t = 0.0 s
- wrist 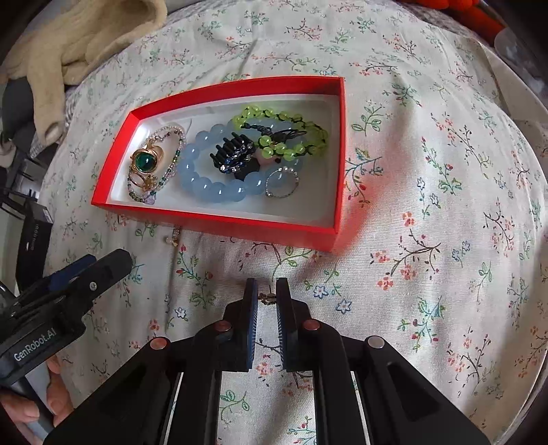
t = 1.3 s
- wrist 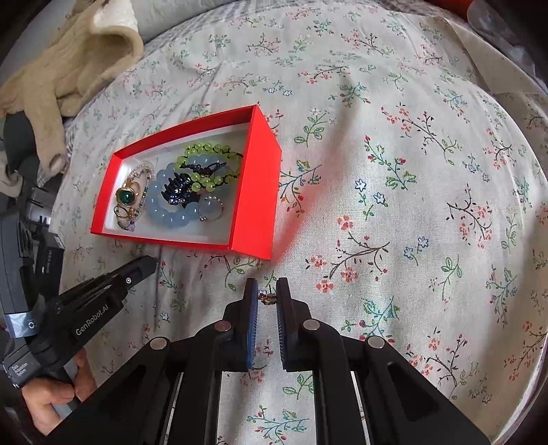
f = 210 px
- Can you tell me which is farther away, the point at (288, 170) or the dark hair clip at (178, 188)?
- the point at (288, 170)
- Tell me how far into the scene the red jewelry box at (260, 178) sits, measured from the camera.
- roughly 12.9 centimeters
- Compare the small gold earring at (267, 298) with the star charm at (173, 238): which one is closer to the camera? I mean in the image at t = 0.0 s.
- the small gold earring
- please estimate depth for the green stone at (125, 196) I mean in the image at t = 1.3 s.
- roughly 16.6 centimeters
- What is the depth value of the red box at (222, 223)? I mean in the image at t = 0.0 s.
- roughly 9.6 centimeters
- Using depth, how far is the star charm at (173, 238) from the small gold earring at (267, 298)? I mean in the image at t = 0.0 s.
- roughly 9.3 centimeters
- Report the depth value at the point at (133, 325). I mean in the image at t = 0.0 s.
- roughly 15.1 centimeters
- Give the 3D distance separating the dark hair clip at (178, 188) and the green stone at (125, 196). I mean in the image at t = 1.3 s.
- roughly 8.3 centimeters
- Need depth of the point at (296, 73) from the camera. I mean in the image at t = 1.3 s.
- roughly 19.0 centimeters
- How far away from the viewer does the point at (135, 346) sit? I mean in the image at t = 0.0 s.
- roughly 14.4 centimeters
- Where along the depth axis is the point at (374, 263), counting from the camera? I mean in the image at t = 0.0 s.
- roughly 12.2 centimeters
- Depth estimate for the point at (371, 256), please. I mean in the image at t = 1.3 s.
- roughly 13.4 centimeters
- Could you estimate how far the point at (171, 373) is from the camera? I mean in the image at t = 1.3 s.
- roughly 5.9 centimeters
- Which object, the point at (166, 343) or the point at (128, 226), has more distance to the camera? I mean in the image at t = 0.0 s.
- the point at (128, 226)
